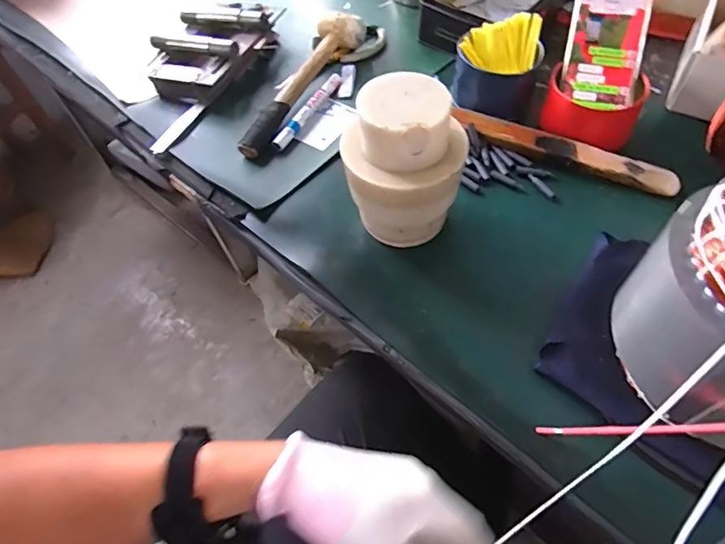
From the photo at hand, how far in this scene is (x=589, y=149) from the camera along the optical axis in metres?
0.537

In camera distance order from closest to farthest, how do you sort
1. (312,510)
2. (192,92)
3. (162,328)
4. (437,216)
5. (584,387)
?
(312,510) < (584,387) < (437,216) < (192,92) < (162,328)

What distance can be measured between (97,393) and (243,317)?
38.8 cm

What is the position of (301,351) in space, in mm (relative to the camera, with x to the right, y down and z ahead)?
(-135, 174, 1121)

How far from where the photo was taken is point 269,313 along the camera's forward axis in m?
1.126

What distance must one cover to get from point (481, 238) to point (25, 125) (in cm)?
168.5

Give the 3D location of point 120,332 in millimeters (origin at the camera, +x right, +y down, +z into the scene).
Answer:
(-651, 159, 1346)

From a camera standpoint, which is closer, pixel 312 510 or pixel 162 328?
pixel 312 510

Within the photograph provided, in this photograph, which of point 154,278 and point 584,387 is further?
point 154,278

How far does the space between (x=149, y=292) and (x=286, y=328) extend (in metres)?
0.553

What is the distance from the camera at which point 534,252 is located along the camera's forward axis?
20.34 inches

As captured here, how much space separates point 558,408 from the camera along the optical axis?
42.2cm

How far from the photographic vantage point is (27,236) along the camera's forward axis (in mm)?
1527

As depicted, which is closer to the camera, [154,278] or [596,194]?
[596,194]

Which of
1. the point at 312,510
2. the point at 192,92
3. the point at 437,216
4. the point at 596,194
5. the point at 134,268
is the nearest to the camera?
the point at 312,510

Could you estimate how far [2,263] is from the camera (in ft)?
4.965

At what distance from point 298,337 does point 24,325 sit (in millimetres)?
853

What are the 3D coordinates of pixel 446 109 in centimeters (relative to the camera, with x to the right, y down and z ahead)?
(6.9, -13.4, 39.2)

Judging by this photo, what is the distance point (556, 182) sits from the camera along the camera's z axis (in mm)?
540

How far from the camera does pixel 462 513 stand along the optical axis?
0.348 metres

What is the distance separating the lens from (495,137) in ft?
1.844

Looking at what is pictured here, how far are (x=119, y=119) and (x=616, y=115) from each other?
0.620m

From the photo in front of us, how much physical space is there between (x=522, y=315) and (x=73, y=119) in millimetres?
1733
